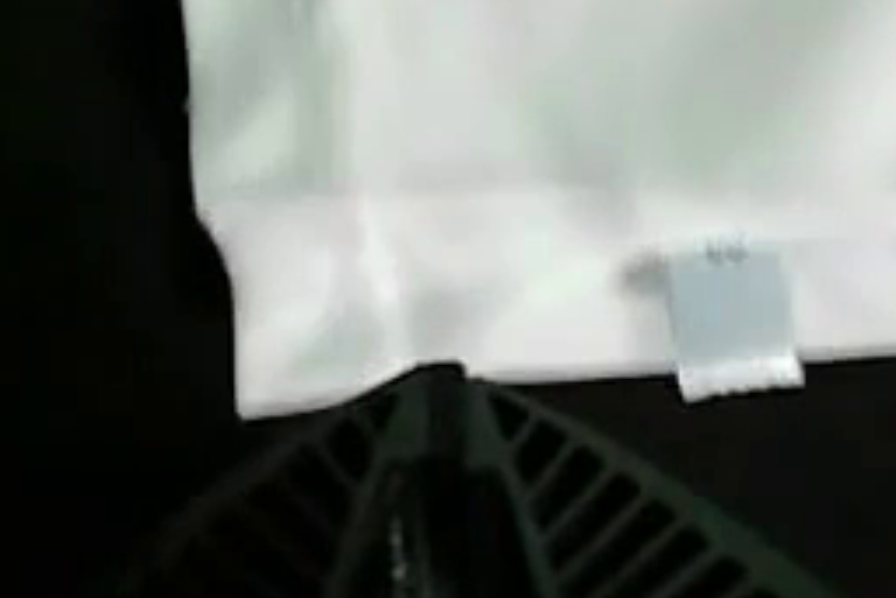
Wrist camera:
How much is the width of the small white label, in millimeters? Digits only.
Answer: 13
